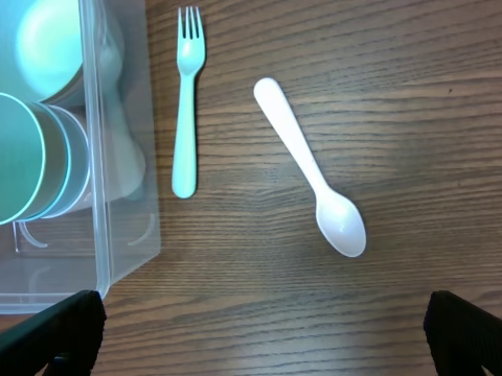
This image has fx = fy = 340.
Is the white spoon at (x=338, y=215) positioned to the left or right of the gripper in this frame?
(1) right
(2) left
(1) right
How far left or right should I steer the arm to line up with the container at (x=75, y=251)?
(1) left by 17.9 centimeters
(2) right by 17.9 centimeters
(1) left by 17.9 centimeters
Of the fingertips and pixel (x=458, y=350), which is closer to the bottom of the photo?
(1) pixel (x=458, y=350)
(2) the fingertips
(1) pixel (x=458, y=350)
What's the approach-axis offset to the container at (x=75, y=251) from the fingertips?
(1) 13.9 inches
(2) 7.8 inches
(2) 7.8 inches
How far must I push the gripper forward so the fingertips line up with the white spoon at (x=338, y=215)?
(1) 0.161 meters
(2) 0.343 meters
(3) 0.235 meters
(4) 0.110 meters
(1) 0.161 meters
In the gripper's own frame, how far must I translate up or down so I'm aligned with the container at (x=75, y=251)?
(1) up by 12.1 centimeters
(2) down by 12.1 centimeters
(2) down by 12.1 centimeters
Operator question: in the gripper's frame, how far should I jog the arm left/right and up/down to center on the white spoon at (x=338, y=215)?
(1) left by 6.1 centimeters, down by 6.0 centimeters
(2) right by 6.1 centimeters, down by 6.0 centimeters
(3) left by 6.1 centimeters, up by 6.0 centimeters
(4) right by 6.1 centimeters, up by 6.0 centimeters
(2) right by 6.1 centimeters, down by 6.0 centimeters
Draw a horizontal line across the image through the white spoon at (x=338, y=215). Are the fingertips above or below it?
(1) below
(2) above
(1) below
